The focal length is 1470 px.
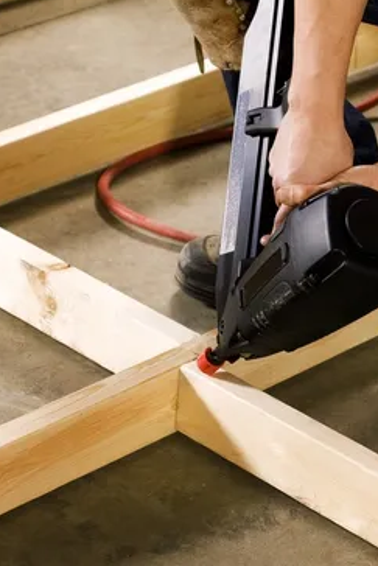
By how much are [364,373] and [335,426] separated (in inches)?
6.1

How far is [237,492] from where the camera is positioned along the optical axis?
208cm

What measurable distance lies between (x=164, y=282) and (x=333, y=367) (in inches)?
14.6

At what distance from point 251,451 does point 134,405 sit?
18 cm

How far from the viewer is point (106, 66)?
3317 millimetres

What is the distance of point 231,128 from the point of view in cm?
303

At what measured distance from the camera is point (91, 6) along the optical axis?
11.8ft

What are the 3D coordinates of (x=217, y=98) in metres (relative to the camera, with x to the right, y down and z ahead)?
(0.06, -0.38, 3.03)

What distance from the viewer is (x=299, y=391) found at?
2.30 m

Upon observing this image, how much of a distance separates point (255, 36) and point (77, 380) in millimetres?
598

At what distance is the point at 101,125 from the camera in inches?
112

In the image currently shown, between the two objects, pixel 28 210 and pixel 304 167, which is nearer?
pixel 304 167

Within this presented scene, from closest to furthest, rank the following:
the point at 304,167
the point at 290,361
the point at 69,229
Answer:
the point at 304,167 → the point at 290,361 → the point at 69,229

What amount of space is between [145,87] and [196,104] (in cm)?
12

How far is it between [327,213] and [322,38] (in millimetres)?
250

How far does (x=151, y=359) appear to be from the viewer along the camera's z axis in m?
2.13

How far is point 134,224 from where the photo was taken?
2729 mm

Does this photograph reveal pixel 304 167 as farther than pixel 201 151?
No

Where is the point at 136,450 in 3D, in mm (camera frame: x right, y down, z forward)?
(-77, 245, 2154)

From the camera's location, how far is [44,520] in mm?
2016

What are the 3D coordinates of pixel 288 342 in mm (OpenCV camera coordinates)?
(132, 79, 1945)

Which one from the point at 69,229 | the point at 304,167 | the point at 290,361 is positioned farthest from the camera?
the point at 69,229

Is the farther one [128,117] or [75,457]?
[128,117]
